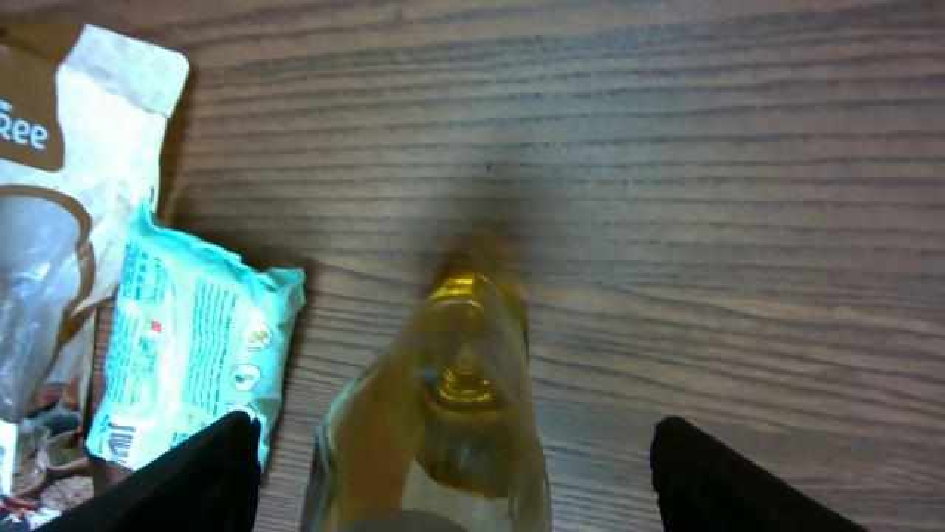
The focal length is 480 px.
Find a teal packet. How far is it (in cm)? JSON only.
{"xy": [204, 311], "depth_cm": 18.0}
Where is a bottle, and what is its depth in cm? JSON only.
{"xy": [428, 464], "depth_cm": 7.1}
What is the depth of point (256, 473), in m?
0.10
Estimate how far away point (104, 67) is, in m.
0.19
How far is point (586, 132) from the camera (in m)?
0.19
